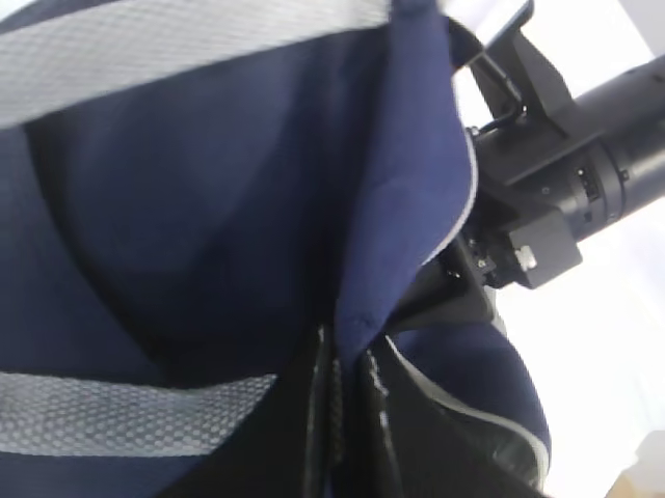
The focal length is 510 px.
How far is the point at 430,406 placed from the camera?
0.085 m

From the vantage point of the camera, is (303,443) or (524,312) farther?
(524,312)

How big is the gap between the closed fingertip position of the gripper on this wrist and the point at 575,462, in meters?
0.344

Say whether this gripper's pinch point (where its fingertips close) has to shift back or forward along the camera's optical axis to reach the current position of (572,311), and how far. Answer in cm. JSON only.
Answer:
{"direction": "forward", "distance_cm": 31.0}

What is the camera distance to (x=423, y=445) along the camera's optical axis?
7.2 cm

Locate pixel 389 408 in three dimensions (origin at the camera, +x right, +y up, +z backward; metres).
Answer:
(0.009, -0.028, -0.082)

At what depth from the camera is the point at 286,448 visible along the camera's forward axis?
71 mm

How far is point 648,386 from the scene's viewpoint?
44.7 cm

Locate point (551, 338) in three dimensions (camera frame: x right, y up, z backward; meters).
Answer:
(0.174, -0.085, -0.409)

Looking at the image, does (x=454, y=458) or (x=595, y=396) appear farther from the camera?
(x=595, y=396)

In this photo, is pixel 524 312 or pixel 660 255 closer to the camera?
pixel 524 312

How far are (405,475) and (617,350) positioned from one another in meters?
0.451

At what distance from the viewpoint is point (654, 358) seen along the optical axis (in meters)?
0.461

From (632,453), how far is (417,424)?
43.3 cm

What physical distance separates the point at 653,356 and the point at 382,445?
19.16 inches

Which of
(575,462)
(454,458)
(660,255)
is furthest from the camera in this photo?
(660,255)

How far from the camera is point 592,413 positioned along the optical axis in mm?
406

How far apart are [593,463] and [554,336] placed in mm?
96

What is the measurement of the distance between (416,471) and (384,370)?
1.15 inches

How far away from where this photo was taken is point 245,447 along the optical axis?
0.235 feet

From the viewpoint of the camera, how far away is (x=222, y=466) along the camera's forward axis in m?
0.067

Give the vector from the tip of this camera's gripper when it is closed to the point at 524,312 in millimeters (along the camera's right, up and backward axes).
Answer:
(148, -28, -284)

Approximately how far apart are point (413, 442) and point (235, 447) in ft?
0.082

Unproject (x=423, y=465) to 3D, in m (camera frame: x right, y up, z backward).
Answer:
(0.012, -0.031, -0.067)

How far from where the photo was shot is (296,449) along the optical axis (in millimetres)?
71

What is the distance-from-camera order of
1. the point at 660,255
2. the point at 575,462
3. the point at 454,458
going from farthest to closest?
the point at 660,255 > the point at 575,462 > the point at 454,458
